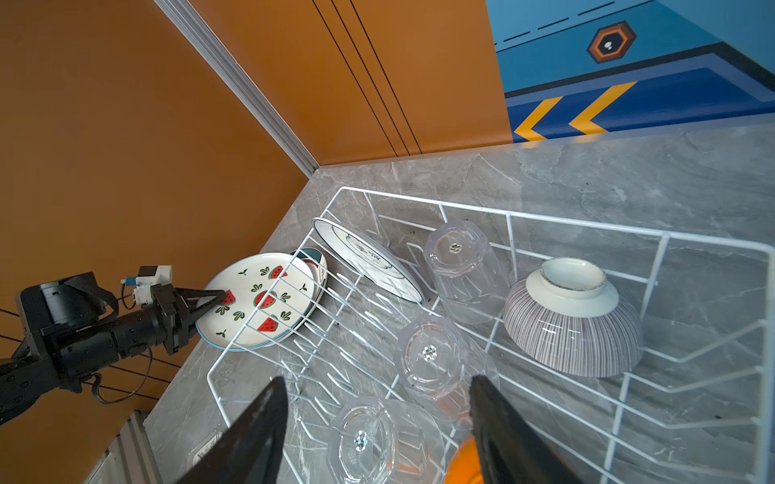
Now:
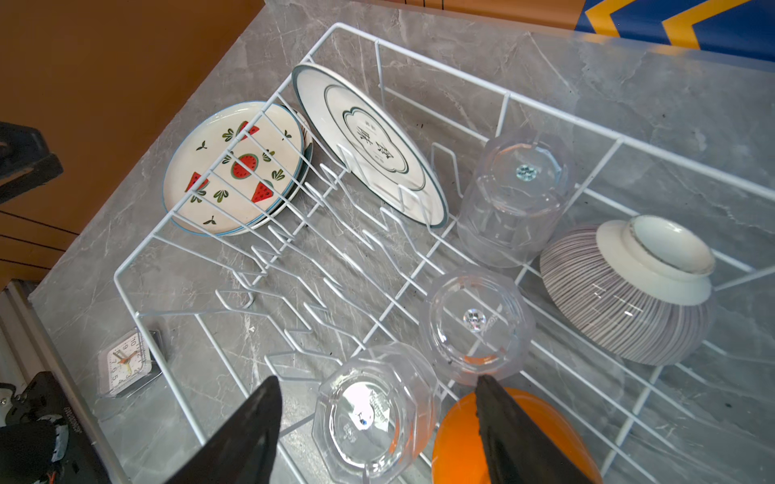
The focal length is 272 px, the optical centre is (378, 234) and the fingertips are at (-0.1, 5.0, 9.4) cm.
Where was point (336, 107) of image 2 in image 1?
[341, 236]
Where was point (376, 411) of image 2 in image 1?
[369, 435]
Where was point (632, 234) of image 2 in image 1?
[541, 273]
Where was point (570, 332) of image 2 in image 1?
[553, 372]
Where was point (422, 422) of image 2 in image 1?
[414, 453]
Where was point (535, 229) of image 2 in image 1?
[479, 284]
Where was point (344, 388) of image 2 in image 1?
[348, 422]
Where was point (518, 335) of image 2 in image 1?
[459, 355]
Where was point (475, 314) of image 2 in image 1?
[430, 349]
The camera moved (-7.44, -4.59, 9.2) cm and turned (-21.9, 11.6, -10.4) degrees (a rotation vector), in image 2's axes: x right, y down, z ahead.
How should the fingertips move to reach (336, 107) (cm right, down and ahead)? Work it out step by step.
Same point in image 1: (341, 236)
Lens distortion: small
Without the rotation = (341, 236) rotated by (21.9, -11.6, 10.4) degrees = (287, 111)
Shift in x = 287 − 336 = -49 px
Pixels from centre = 287 − 378 = -91 px
Depth = (focal length × move right − pixels from centre × move ahead) ÷ shift = (272 × (-7.44) − (-91) × 9.2) ÷ (-49) = (-2023.68 − (-837.2)) ÷ (-49) = -1186.48 ÷ (-49) = 24.2 cm
Right of the camera ≈ -3.7 cm
Down from the camera ≈ -10.5 cm
From the fingertips = (right, down, depth) − fingertips = (-3.7, -10.5, 24.2) − (-0.1, 5.0, 9.4) = (-3.6, -15.5, 14.8) cm
Between the fingers? no
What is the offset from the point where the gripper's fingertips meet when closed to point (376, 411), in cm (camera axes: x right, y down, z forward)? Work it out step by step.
Same point in image 1: (369, 435)
Lens distortion: small
Without the rotation = (369, 435) rotated by (21.9, -11.6, 10.4) degrees = (296, 300)
Shift in y = 300 − 411 = -111 px
Pixels from centre = 300 − 234 = 66 px
Depth = (focal length × move down − pixels from centre × move ahead) ÷ shift = (272 × (-4.59) − 66 × 9.2) ÷ (-111) = (-1248.48 − 607.2) ÷ (-111) = -1855.68 ÷ (-111) = 16.7 cm
Right of the camera ≈ -0.1 cm
Down from the camera ≈ 10.1 cm
From the fingertips = (right, down, depth) − fingertips = (-0.1, 10.1, 16.7) − (-0.1, 5.0, 9.4) = (0.0, 5.1, 7.3) cm
Between the fingers? no
